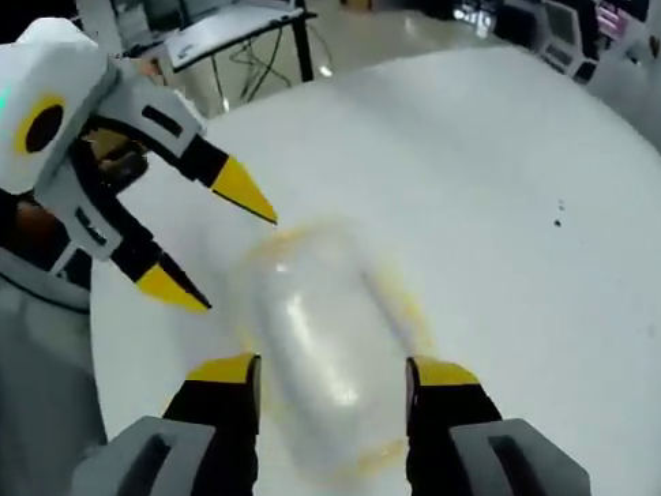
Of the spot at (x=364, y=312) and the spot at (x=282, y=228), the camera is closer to the spot at (x=364, y=312).
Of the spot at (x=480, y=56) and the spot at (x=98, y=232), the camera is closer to the spot at (x=98, y=232).
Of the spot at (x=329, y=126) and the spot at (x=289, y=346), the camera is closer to the spot at (x=289, y=346).
